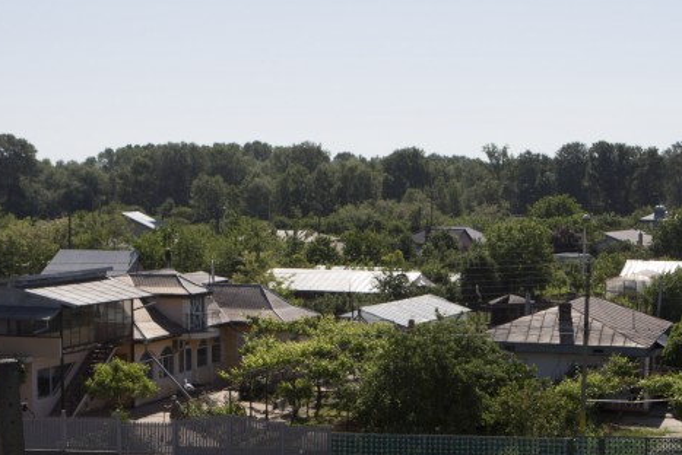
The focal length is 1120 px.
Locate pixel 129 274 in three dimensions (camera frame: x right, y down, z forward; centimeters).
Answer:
(-907, 207, 4900)

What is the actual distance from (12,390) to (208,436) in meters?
23.3

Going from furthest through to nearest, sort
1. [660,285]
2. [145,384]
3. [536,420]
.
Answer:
[660,285]
[145,384]
[536,420]

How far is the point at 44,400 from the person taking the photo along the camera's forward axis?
41939 millimetres

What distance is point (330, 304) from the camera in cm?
6729

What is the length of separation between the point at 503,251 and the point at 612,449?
157 feet

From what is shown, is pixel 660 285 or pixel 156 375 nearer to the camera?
pixel 156 375

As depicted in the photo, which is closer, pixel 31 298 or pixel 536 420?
pixel 536 420

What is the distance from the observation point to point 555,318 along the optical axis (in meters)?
47.2

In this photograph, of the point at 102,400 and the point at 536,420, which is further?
the point at 102,400

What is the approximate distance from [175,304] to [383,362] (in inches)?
631

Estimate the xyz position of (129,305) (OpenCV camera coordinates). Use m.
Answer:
(-8.48, 3.17, 45.72)

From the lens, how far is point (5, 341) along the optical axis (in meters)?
42.3

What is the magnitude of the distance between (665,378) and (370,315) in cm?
1689

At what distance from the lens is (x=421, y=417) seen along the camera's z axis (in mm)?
34549

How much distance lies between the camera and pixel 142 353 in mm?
46243

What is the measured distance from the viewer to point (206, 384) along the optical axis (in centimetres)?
4981

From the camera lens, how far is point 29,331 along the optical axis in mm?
42339

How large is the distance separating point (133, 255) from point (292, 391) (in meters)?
25.0

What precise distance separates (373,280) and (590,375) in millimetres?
34307

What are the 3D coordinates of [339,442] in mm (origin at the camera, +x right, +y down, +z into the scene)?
(-44, 6432, 33245)

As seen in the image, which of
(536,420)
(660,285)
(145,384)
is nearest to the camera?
(536,420)

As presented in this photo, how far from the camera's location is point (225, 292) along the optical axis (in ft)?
178
